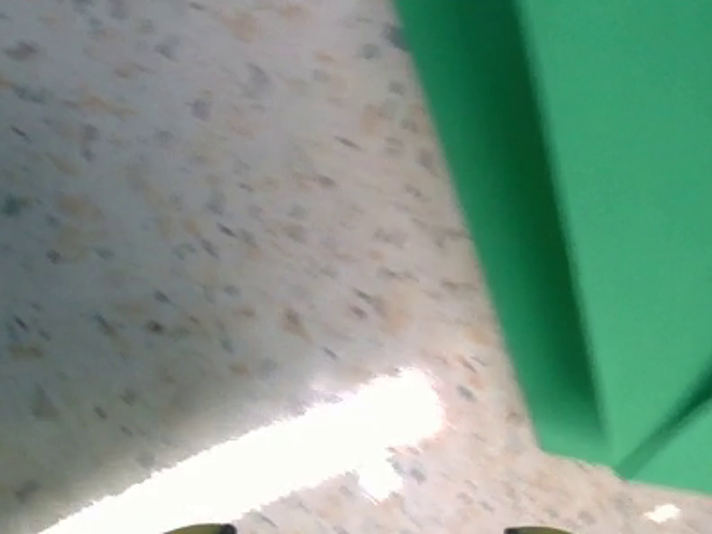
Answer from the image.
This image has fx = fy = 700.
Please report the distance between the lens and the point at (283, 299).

11.9 centimetres

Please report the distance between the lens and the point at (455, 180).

13.1 centimetres

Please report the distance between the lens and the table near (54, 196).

10.0 centimetres

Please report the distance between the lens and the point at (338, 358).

12.5 centimetres

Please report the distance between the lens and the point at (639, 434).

14.2 centimetres

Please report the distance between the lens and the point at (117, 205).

10.4 centimetres

